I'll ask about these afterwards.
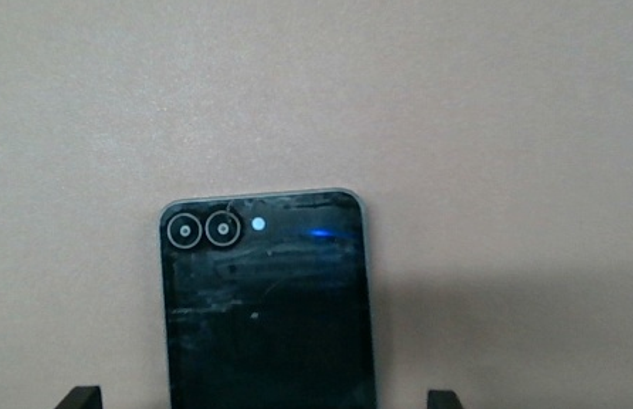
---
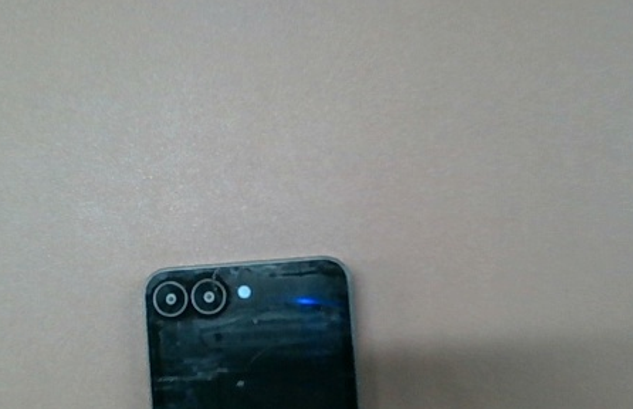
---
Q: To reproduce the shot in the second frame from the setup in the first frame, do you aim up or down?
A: up
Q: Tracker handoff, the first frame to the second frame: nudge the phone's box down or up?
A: down
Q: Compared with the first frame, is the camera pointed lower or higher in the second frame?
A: higher
